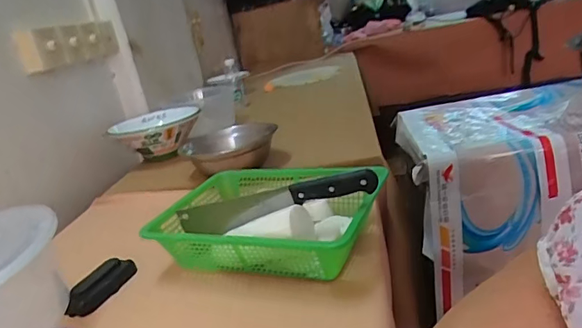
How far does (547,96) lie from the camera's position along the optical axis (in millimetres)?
926

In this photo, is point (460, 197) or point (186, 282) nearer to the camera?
point (186, 282)

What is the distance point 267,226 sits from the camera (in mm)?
579

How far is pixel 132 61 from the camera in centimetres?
134.6

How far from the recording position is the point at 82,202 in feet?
3.663

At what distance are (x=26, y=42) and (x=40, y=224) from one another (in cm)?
54.2

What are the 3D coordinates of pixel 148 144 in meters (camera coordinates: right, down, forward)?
(-0.337, -0.047, 1.097)

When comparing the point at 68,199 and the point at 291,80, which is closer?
the point at 68,199

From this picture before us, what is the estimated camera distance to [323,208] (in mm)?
689

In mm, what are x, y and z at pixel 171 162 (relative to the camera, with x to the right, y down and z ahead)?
(-254, -4, 983)

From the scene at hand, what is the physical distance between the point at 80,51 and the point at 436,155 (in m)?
0.847

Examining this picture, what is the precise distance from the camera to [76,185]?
1.102m

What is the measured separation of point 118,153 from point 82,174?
106mm

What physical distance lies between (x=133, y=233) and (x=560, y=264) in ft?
2.714

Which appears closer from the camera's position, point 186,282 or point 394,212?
point 186,282

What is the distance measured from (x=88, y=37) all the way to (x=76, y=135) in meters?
0.235

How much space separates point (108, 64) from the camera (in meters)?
1.257

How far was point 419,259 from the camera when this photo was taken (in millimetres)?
874

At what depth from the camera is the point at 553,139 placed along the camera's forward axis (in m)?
0.744

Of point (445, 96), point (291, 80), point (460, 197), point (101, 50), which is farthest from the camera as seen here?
point (445, 96)

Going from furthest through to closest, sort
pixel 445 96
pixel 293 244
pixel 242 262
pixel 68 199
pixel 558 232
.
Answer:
pixel 445 96 > pixel 68 199 > pixel 242 262 > pixel 293 244 > pixel 558 232

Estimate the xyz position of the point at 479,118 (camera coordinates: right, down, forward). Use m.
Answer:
(0.371, -0.089, 0.911)

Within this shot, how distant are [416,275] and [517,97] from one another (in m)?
0.422
